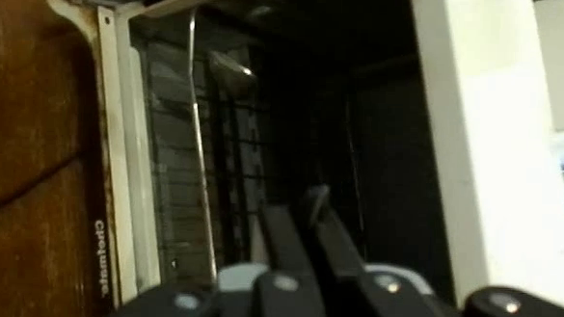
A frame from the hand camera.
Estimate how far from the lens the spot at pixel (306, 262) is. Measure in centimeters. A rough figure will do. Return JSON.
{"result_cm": 14}
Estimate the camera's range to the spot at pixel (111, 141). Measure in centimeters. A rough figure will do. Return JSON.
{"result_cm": 35}
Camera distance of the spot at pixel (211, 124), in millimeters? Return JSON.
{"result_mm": 424}
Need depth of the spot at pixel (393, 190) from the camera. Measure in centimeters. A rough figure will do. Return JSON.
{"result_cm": 52}
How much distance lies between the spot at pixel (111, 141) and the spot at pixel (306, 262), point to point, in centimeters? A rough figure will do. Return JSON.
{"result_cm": 23}
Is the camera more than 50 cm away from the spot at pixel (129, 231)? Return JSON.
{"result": false}
